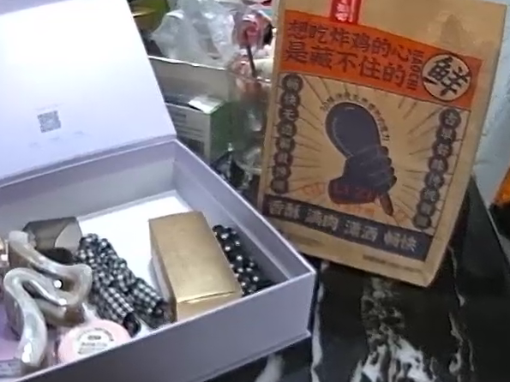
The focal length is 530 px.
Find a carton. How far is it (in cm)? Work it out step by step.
Location: (195, 255)
Edge pixels: (156, 275), (221, 247)
Size in the image = sqrt((221 - 156)^2 + (275 - 247)^2) = 71 px
Real size: about 5.0 cm
Depth = focal length * real size / size in the image = 530 * 5.0 / 71 = 37.3 cm
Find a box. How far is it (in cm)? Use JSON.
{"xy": [160, 367], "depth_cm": 31.0}
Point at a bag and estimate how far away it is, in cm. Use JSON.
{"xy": [375, 127], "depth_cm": 35.7}
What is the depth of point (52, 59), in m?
0.453
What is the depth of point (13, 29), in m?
0.446
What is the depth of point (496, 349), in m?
0.361
